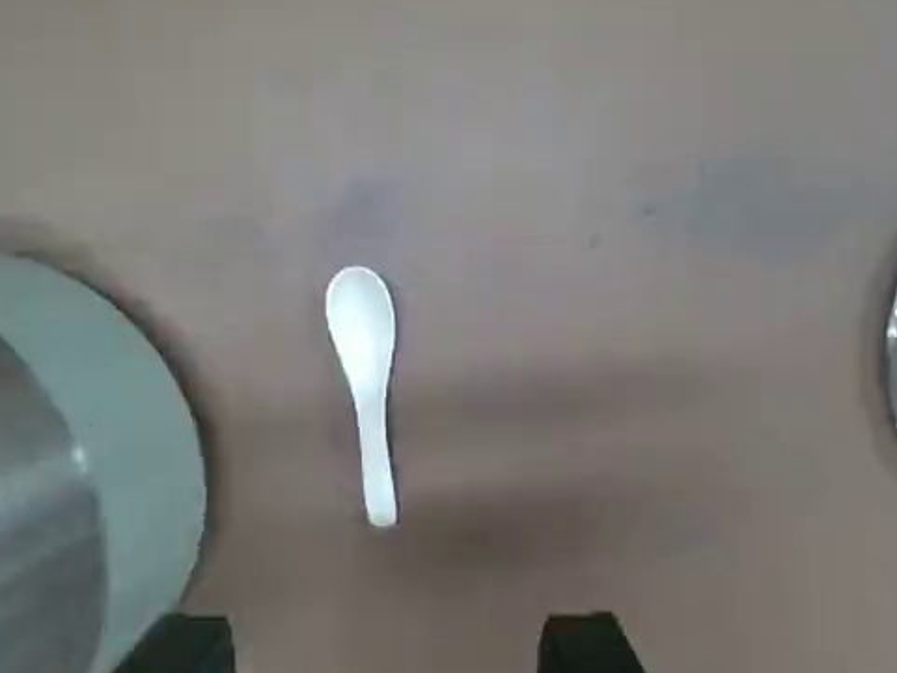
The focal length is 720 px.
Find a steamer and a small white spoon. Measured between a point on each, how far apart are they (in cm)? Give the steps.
Steamer: at (116, 435), depth ≈ 30.9 cm
Small white spoon: at (366, 388), depth ≈ 39.9 cm
Offset in the image plane ≈ 10.1 cm
Depth offset = 39.9 - 30.9 = 9.0 cm
Distance = √(offset in the image plane² + depth offset²) = √(10.1² + 9.0²) = 13.5 cm
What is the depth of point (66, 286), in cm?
35.8
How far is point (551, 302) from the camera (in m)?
0.396
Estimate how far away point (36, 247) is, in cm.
39.4
